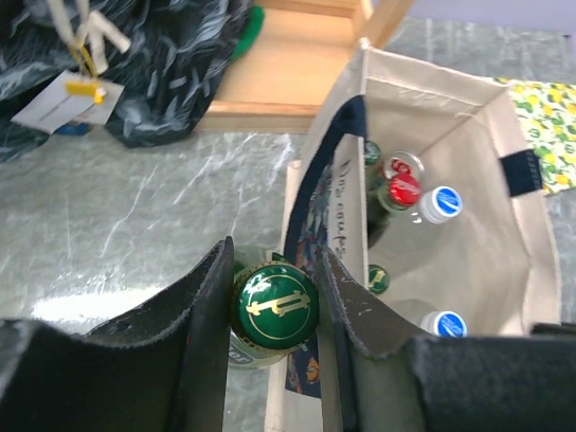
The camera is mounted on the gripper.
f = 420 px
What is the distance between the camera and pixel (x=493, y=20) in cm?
Maybe 78.0 centimeters.
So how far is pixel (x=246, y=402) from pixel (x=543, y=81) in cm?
Just about 91.0 centimeters.
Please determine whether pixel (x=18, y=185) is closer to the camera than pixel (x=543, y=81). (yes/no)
yes
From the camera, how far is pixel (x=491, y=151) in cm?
The camera is 37.0 centimeters from pixel (x=491, y=151).
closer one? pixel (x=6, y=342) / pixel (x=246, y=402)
That would be pixel (x=6, y=342).
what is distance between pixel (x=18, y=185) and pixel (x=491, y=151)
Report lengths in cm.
approx 51.2 centimeters
